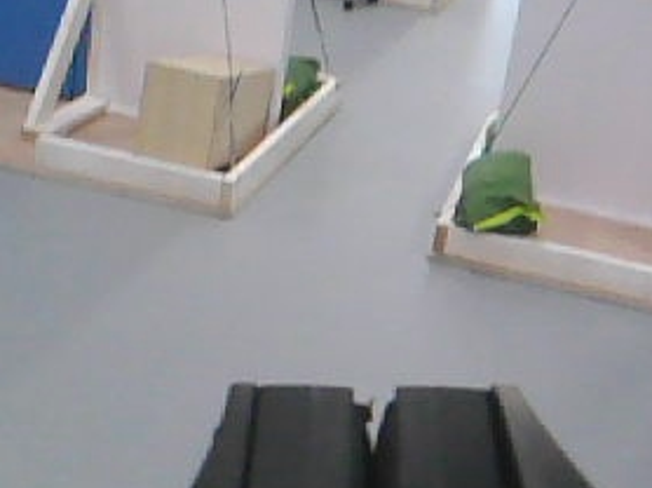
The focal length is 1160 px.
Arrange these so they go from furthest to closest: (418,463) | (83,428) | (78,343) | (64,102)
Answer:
(64,102)
(78,343)
(83,428)
(418,463)

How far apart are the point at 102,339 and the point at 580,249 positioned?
45.83 inches

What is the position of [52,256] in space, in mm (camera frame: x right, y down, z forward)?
(-583, 25, 2520)

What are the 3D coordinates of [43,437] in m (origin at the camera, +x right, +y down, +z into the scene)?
(-0.447, 0.306, 1.897)

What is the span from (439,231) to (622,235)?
1.876 ft

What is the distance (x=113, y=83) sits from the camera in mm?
3380

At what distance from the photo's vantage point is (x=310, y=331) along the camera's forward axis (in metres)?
2.325

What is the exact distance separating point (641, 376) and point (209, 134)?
1205mm

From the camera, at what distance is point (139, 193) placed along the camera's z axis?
2.907 meters

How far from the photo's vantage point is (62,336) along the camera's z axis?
220.4 centimetres

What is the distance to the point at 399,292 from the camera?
2.548 meters

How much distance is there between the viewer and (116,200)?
2.850 m

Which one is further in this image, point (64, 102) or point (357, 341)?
point (64, 102)

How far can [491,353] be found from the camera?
2.344 metres

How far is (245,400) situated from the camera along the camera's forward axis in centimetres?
11.1

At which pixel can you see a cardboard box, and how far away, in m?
[205, 113], 2.885 m

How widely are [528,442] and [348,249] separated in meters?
2.623

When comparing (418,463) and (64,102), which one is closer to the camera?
(418,463)
